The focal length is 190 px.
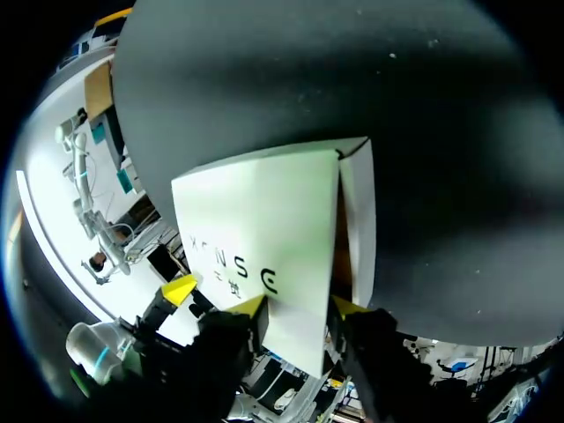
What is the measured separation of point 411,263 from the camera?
0.117m

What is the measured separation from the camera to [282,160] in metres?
0.077

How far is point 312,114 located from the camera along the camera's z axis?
0.092 metres

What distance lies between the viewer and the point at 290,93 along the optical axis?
89 mm

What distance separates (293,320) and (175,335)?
3.925 metres

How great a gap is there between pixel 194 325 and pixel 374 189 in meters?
4.002

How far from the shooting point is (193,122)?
149 millimetres

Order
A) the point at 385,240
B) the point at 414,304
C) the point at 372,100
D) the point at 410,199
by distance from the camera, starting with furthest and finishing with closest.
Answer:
the point at 414,304 > the point at 385,240 > the point at 410,199 > the point at 372,100

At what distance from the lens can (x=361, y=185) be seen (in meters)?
0.075

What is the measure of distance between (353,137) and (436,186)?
0.054m

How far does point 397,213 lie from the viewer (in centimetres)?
10.2

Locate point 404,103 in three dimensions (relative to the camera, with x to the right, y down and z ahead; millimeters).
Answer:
(52, -59, 62)

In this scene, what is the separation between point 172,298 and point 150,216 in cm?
176.6

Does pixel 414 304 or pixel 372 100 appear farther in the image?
pixel 414 304

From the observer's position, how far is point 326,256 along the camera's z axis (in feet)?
0.252

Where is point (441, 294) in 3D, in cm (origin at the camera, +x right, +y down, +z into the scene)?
(12.7, 5.9, 11.4)

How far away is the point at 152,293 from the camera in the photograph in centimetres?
238.3

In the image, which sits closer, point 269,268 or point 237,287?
point 269,268

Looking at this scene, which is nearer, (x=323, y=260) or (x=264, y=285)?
(x=323, y=260)

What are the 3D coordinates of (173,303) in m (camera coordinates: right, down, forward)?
(-0.118, 0.075, 0.139)

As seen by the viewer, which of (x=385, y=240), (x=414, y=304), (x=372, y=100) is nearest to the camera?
(x=372, y=100)

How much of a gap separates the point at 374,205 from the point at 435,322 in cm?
16.7

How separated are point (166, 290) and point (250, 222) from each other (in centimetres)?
12.2
